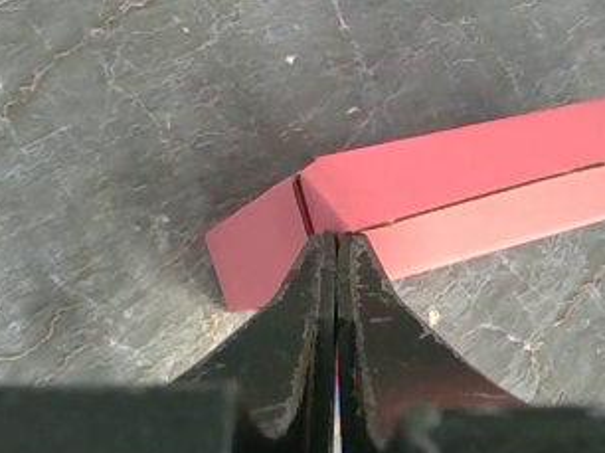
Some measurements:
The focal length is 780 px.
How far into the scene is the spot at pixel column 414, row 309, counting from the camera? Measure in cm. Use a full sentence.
The distance between the lens and the spot at pixel column 414, row 309 is 25.6 cm.

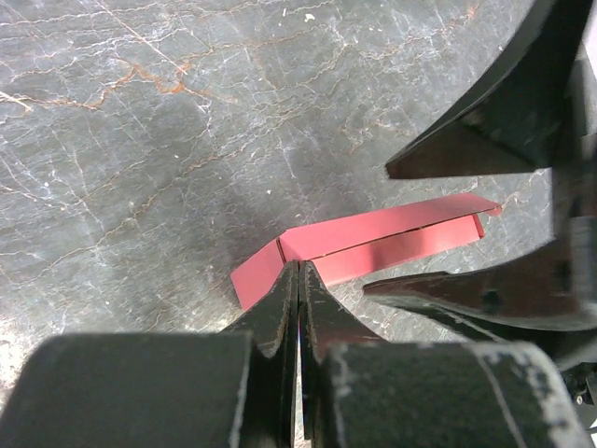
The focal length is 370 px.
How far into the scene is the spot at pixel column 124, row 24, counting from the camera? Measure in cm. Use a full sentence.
The distance between the lens and the spot at pixel column 124, row 24 is 22.2 cm.

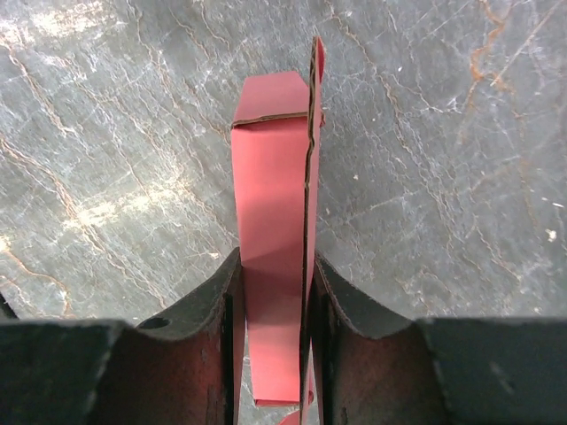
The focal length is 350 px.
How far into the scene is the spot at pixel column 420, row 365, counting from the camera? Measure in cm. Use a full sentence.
The distance between the lens and the spot at pixel column 420, row 365 is 3.6 cm.

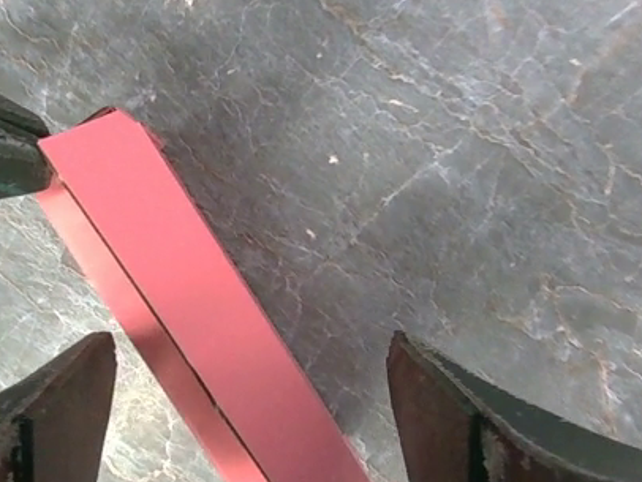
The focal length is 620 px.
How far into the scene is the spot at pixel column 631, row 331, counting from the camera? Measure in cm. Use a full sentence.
The distance between the lens and the spot at pixel column 631, row 331 is 22.7 cm.

